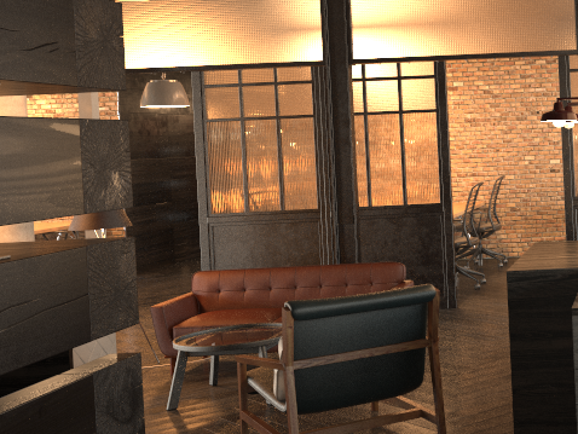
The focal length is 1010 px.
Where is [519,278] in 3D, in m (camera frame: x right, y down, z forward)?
(1.07, 0.31, 4.89)

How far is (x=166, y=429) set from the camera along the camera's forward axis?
608 cm

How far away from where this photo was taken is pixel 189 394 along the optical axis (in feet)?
22.6

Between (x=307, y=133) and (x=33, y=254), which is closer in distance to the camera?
(x=33, y=254)

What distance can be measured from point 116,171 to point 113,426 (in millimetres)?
804

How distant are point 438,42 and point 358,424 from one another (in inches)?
148

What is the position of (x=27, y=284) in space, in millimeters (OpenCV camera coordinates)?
(-658, 177, 3210)

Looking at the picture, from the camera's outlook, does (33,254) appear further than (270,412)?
No

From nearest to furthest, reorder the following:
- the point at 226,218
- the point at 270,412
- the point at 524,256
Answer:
1. the point at 524,256
2. the point at 270,412
3. the point at 226,218

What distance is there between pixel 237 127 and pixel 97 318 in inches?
244

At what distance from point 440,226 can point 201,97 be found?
2.38m

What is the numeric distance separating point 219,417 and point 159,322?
1460 mm

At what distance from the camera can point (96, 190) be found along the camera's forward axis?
355 cm

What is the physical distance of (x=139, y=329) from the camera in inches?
383

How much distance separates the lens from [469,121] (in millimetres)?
12683

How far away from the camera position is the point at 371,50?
26.7ft

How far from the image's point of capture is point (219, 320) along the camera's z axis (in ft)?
24.3

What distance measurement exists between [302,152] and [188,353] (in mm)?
3305

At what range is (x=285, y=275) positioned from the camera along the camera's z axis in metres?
7.73

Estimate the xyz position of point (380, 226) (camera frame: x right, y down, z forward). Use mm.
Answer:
(776, 94, 9303)

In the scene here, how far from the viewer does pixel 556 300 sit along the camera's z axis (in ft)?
15.9

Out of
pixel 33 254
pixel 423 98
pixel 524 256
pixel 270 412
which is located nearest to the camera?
pixel 33 254

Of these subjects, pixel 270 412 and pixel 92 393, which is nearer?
pixel 92 393
